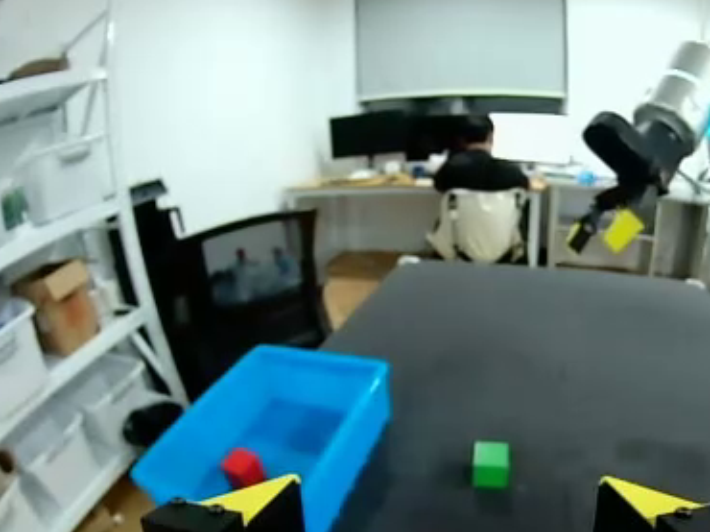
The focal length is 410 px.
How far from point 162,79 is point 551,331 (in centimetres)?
214.2

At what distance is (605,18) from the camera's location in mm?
2353

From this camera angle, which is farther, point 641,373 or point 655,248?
point 655,248

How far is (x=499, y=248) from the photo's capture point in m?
2.067

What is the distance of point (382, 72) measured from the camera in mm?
3287

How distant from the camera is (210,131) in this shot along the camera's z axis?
2183 millimetres

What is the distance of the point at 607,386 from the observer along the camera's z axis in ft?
1.347

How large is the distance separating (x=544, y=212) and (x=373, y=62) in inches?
77.99

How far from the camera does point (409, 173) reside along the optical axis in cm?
286.6

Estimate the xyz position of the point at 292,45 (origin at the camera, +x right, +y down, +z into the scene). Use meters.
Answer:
(-0.544, -1.645, 2.696)

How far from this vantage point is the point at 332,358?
426 millimetres

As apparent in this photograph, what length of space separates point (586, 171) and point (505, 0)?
1.643 m

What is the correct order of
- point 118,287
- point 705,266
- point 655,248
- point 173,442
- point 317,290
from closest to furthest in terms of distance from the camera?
point 173,442 → point 317,290 → point 118,287 → point 705,266 → point 655,248

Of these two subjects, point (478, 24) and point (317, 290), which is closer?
point (317, 290)

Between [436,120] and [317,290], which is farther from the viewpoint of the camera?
[436,120]

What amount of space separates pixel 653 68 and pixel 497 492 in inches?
135.75

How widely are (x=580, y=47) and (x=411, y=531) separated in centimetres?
344.0

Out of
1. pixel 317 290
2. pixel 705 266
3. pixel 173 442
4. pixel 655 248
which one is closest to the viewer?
pixel 173 442

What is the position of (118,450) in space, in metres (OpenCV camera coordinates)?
(-0.907, 0.597, 1.187)

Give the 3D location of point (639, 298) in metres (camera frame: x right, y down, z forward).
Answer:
(0.545, 0.046, 0.643)

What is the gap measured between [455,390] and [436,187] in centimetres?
179.8

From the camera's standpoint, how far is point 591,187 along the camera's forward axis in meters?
2.231

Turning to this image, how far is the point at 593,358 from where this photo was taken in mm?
476
